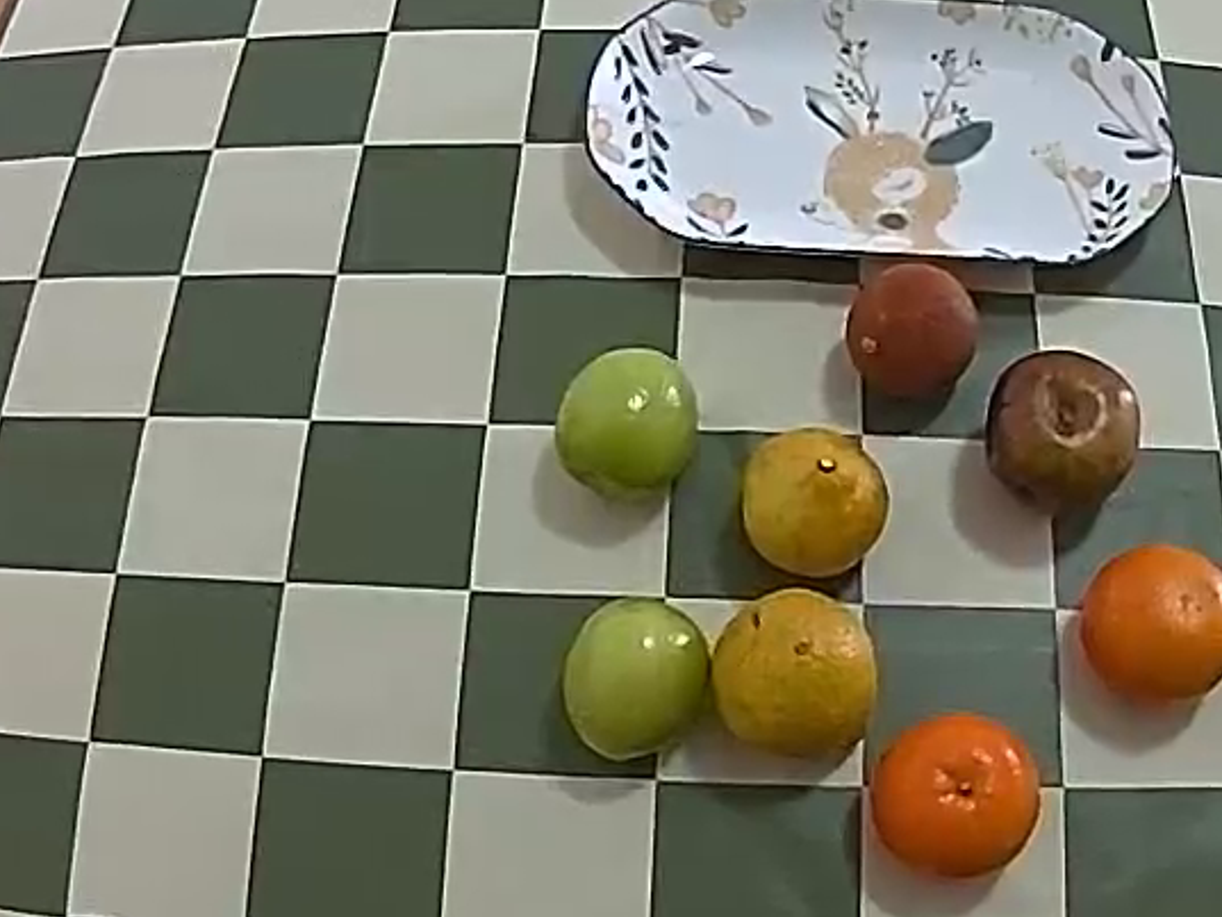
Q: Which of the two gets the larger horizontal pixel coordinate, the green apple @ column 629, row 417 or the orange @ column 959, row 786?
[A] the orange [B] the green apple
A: [A]
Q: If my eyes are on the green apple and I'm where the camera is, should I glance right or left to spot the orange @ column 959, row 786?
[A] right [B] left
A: [A]
